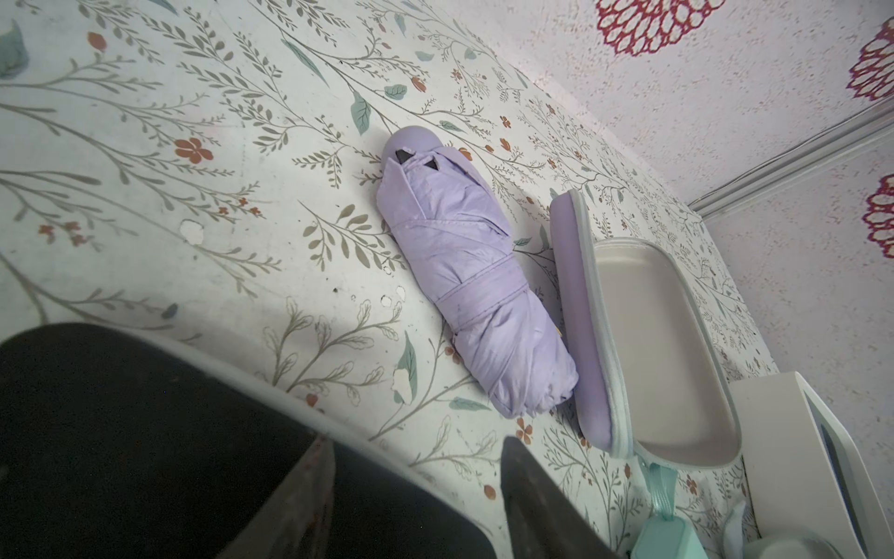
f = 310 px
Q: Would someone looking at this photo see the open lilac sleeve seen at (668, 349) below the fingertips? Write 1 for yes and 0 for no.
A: 0
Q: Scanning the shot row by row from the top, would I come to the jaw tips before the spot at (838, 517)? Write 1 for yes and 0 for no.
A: 1
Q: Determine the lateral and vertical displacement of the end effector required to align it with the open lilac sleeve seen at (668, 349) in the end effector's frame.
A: right 203 millimetres / down 79 millimetres
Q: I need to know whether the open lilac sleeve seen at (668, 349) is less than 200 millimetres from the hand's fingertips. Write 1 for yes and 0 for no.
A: 0
